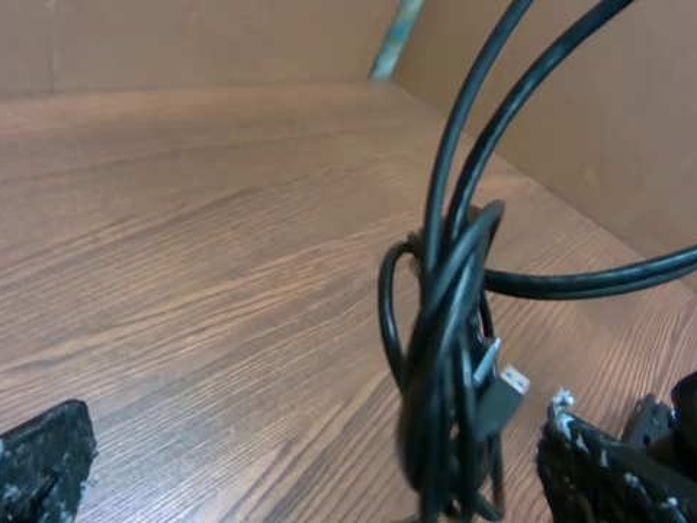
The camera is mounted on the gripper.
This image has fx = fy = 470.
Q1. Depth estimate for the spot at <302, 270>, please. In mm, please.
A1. 516

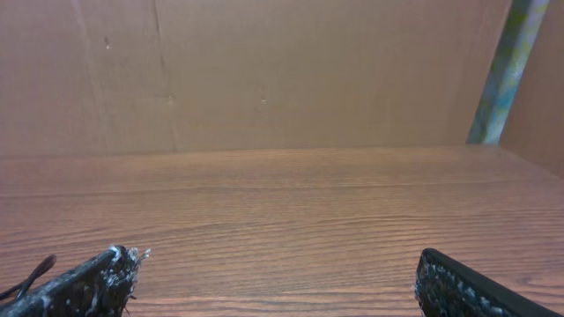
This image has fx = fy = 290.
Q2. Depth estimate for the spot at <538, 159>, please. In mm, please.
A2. 568

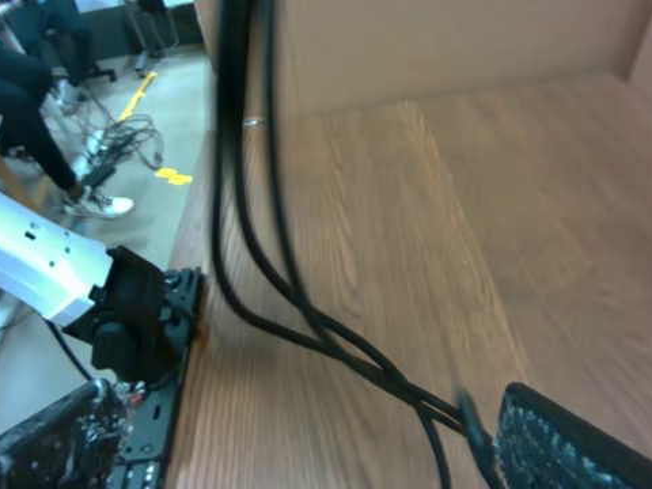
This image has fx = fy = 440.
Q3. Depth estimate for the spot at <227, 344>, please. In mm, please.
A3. 519

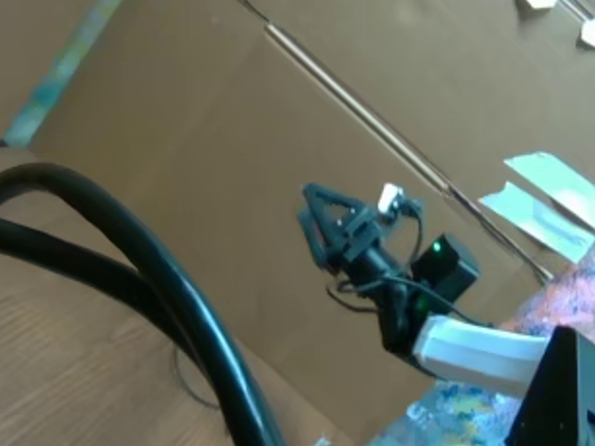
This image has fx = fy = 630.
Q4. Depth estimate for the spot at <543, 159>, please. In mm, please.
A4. 960

